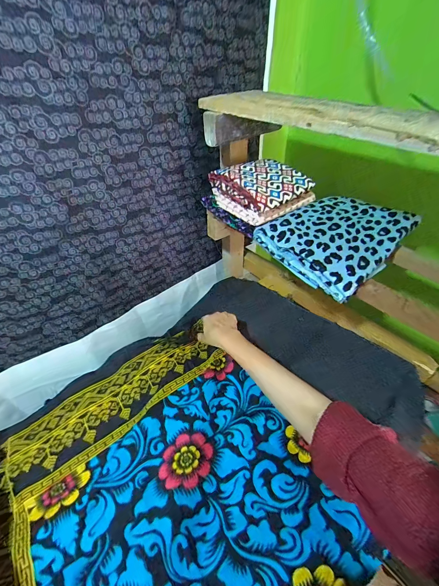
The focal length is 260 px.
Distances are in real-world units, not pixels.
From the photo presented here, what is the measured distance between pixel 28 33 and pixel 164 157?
267 millimetres

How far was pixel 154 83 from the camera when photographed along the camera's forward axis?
19.32 inches

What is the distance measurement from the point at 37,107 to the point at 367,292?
23.30 inches

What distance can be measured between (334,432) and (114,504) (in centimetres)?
32.4

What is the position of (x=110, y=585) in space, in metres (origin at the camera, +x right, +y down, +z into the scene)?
(-0.127, 0.338, 0.303)

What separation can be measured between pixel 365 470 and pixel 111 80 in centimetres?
67.5

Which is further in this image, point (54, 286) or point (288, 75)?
point (288, 75)

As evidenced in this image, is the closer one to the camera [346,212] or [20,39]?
[20,39]

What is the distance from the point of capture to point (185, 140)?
0.585m

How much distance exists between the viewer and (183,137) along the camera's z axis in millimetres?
580

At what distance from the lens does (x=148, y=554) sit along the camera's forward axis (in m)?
0.320

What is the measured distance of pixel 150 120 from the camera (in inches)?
20.46

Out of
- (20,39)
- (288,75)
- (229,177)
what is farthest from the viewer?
(288,75)

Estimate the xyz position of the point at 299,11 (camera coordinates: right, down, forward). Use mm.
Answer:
(195, -688, 640)

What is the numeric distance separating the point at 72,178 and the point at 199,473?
21.43 inches

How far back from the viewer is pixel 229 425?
45.6 centimetres

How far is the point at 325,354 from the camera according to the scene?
60.2 cm

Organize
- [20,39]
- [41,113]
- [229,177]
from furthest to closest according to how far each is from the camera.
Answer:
[229,177], [41,113], [20,39]

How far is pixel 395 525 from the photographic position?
10.53 inches

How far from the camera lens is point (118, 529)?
35.2 cm

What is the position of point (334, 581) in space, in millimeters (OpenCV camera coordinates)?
(133, 333, 303)

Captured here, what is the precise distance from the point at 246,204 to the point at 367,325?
40.5 cm

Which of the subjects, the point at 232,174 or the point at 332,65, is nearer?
the point at 232,174
